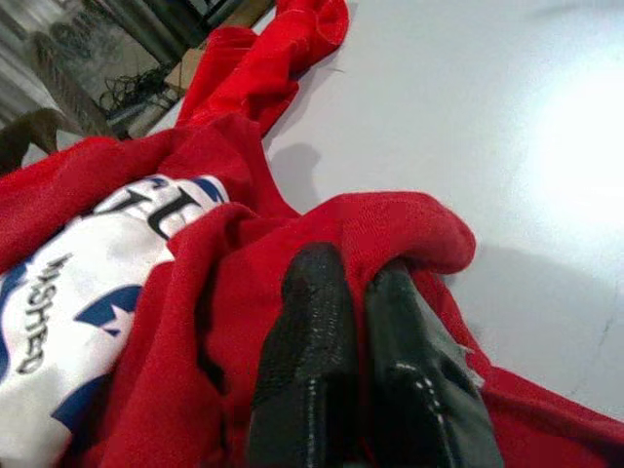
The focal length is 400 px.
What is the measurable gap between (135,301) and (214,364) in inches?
1.31

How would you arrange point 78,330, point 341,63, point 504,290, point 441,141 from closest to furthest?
point 78,330 → point 504,290 → point 441,141 → point 341,63

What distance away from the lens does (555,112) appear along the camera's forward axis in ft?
0.592

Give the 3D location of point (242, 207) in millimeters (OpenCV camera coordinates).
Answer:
(-31, -13, 169)

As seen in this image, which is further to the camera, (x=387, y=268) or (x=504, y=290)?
(x=504, y=290)

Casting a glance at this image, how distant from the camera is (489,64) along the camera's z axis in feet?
0.738

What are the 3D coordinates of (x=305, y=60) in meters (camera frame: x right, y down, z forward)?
(-0.008, -0.156, 0.348)

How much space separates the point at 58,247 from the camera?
5.29 inches

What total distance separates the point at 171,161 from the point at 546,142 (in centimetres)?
19.3

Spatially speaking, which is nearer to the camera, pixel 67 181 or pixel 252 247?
pixel 252 247

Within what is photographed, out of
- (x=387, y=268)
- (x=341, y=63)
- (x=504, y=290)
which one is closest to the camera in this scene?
(x=387, y=268)

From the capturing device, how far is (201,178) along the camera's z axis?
191mm

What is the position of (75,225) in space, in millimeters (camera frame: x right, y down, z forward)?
(-91, -4, 149)

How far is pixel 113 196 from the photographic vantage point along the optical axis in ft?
0.537

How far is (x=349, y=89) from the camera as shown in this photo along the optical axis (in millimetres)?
297

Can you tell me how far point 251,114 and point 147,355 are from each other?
247 mm

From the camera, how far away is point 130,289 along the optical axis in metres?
0.118

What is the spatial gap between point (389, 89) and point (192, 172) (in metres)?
0.144

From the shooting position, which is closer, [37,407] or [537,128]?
[37,407]

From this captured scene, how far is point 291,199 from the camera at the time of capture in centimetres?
25.6

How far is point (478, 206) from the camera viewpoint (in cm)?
17.3

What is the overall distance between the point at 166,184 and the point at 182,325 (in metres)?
0.094

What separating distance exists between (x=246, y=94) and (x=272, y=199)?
11.4 centimetres
